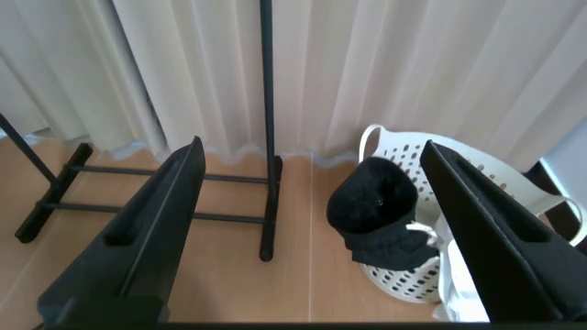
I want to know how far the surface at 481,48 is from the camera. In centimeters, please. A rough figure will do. 81 cm
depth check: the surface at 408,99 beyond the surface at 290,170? nope
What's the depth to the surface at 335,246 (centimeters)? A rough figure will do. 97 cm
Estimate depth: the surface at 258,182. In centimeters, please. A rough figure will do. 112 cm
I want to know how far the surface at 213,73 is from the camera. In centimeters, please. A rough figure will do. 89 cm
